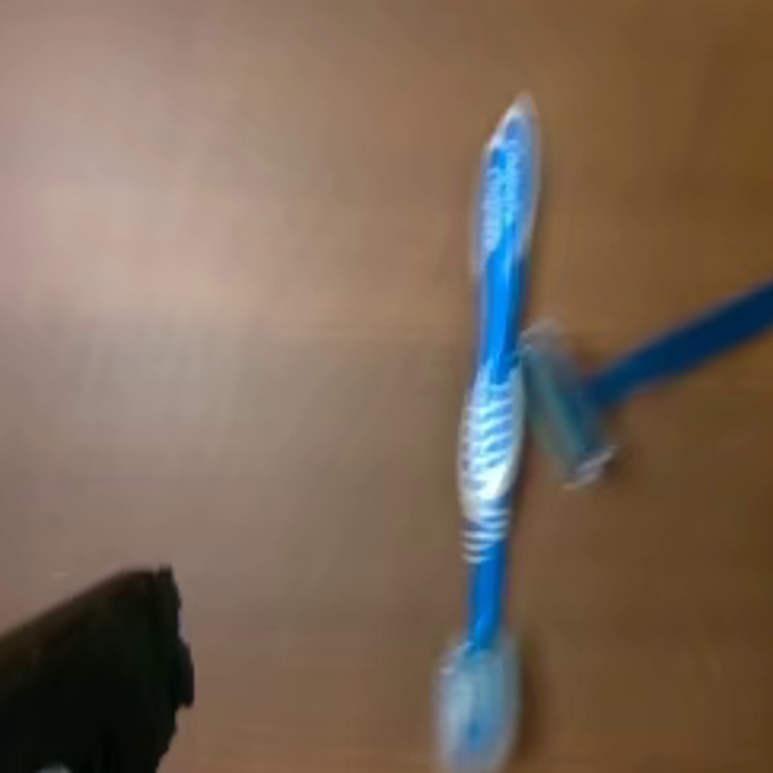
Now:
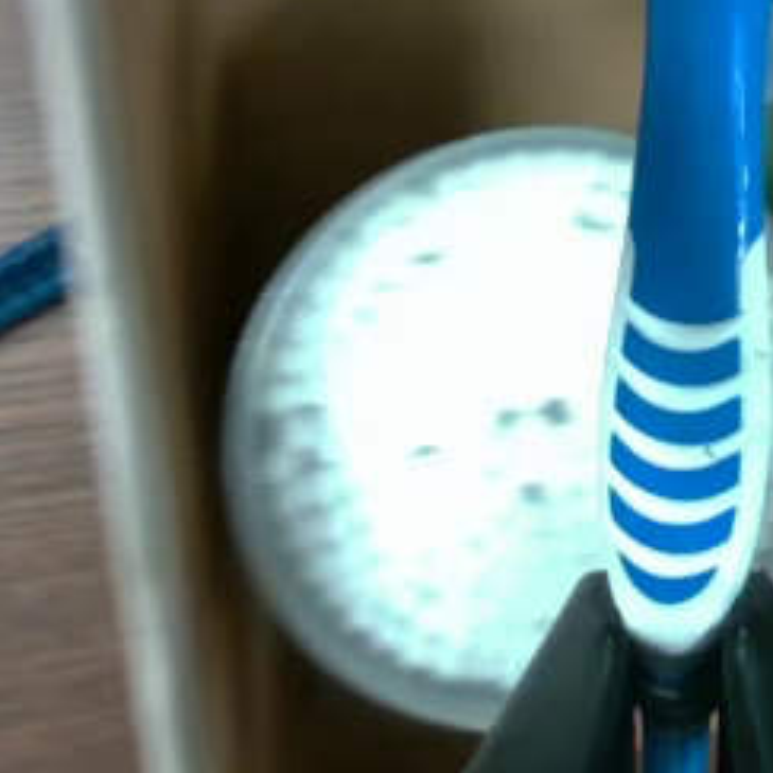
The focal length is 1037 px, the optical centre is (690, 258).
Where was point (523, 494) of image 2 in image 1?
out of view
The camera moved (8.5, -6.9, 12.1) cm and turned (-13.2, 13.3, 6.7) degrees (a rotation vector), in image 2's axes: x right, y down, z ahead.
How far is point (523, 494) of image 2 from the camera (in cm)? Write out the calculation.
Match in image 1: out of view, so can't triangulate
Depth by eye ≈ 13.8 cm
